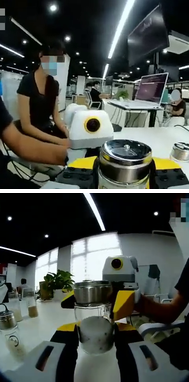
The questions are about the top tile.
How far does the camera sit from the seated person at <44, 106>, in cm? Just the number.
74.9
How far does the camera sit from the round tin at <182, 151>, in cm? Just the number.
14.0
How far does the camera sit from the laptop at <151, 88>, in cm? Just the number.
78.5
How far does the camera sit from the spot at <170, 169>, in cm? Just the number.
6.1
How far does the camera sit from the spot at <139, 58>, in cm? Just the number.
88.2
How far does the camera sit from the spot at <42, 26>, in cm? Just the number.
314.6
